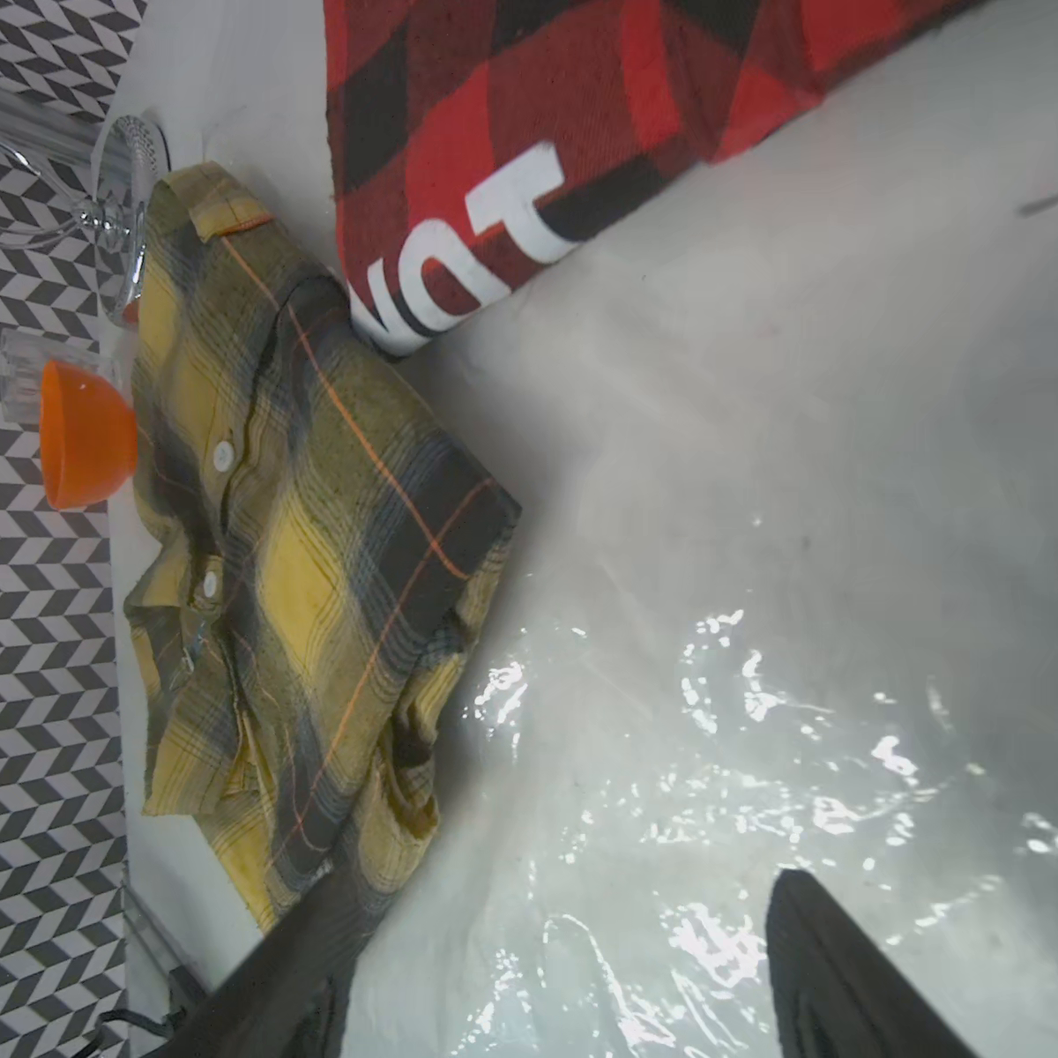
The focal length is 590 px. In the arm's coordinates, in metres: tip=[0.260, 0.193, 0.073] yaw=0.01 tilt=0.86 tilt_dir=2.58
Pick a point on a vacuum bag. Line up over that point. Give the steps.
Vacuum bag: pixel (742, 733)
Going straight down, the gripper lands at: (697, 761)
Error right in the image ≈ 0.011 m
Error up in the image ≈ 0.009 m
Image right, in the arm's axes = (cos(yaw), sin(yaw)) = (cos(0.01), sin(0.01)) = (1.000, 0.010)
Image up, in the arm's axes = (-sin(yaw), cos(yaw)) = (-0.010, 1.000)
Move = error right × image right + error up × image up = 0.011 × (1.000, 0.010) + 0.009 × (-0.010, 1.000) = (0.011, 0.009) m
Target = tip + move = (0.260, 0.193) + (0.011, 0.009) = (0.271, 0.202) m
Length of the move = √(0.011² + 0.009²) = 0.014 m
Lined up before the move (within 0.02 m)? 0.014 < 0.02, so yes
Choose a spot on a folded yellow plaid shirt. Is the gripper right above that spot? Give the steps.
Folded yellow plaid shirt: pixel (322, 568)
Going straight down, the gripper lands at: (697, 761)
Error right in the image ≈ -0.123 m
Error up in the image ≈ 0.034 m
Image right, in the arm's axes = (cos(yaw), sin(yaw)) = (cos(0.01), sin(0.01)) = (1.000, 0.010)
Image up, in the arm's axes = (-sin(yaw), cos(yaw)) = (-0.010, 1.000)
Move = error right × image right + error up × image up = -0.123 × (1.000, 0.010) + 0.034 × (-0.010, 1.000) = (-0.123, 0.033) m
Target = tip + move = (0.260, 0.193) + (-0.123, 0.033) = (0.137, 0.226) m
Length of the move = √((-0.123)² + 0.033²) = 0.127 m
Lined up (within 0.02 m)? 0.127 ≥ 0.02, so no
